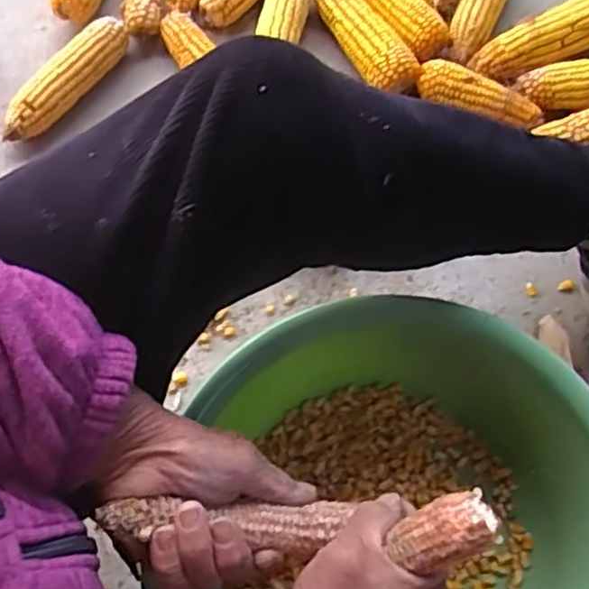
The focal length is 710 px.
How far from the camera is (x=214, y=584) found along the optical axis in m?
0.38

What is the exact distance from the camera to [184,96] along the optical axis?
14.53 inches

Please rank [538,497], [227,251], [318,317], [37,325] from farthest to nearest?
[538,497] → [318,317] → [227,251] → [37,325]

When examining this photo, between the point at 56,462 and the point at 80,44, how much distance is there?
0.52 m

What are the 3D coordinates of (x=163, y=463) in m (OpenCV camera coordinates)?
(-0.069, 0.089, 0.380)

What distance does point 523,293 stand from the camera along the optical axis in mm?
690

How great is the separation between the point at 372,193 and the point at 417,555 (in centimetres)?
20.3

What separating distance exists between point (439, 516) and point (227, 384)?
210 mm

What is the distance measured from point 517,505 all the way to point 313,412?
0.19 metres

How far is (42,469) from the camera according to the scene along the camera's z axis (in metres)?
0.34

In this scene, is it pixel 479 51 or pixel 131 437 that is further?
pixel 479 51

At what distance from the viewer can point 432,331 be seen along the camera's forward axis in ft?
1.85

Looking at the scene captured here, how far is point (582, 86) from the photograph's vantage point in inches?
28.09

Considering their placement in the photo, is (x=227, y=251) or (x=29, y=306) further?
(x=227, y=251)

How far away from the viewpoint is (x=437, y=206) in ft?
1.65

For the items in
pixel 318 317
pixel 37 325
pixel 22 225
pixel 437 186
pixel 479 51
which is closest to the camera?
pixel 37 325

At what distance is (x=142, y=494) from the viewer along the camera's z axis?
1.242ft

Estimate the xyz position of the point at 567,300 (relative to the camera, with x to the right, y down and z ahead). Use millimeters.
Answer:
(259, 6, 684)

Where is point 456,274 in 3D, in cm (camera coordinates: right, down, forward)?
(15.7, -1.9, 69.5)

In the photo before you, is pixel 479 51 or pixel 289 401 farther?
pixel 479 51

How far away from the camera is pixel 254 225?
15.79 inches

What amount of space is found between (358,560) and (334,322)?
0.20 m

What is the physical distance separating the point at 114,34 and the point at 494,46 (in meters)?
0.40
